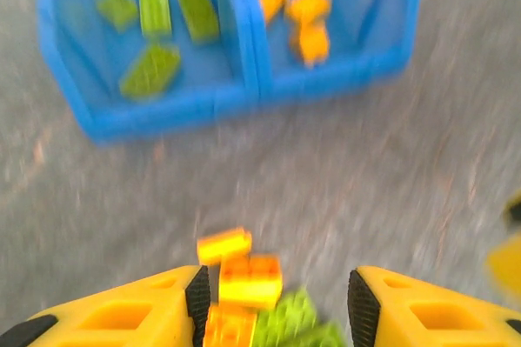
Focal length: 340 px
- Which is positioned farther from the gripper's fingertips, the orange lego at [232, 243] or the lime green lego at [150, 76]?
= lime green lego
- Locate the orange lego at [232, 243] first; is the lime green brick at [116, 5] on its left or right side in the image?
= left
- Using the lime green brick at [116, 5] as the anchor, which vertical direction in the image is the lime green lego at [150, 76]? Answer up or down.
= down
